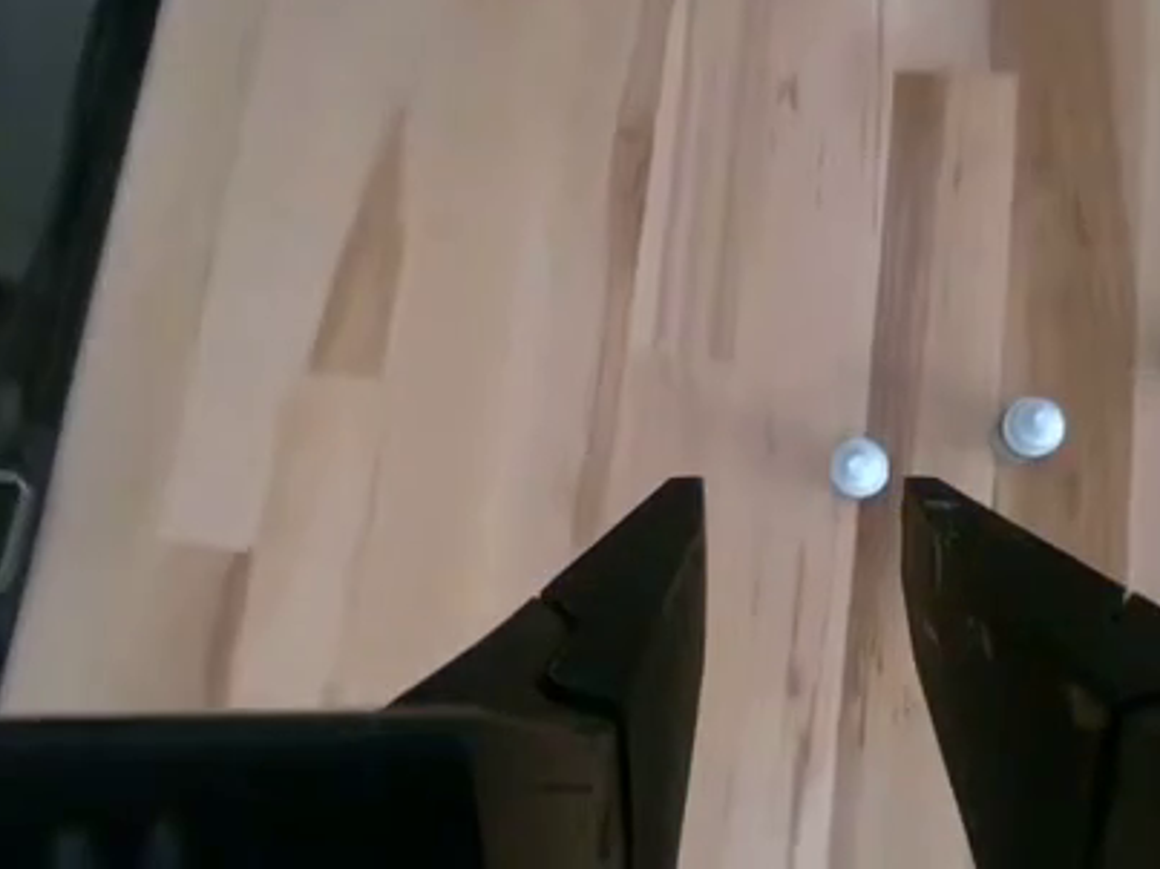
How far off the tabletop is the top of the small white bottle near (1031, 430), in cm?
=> 3.9
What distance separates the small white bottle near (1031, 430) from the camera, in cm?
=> 27.7
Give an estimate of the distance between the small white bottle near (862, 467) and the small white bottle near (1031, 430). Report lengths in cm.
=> 5.1
